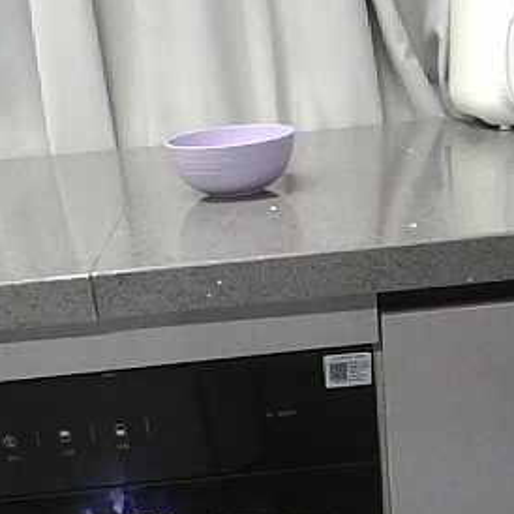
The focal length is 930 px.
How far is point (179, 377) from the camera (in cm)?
78.7
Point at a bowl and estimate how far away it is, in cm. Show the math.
Position in the image: (226, 162)
Edge pixels: (175, 166), (289, 156)
Size in pixels = √((289 − 175)² + (166 − 156)²) = 114 px
Actual size ≈ 11.3 cm
Distance = focal length × actual size ÷ size in pixels = 930 × 11.3 ÷ 114 = 92.2 cm
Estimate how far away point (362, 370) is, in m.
0.791
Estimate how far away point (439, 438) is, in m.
0.818
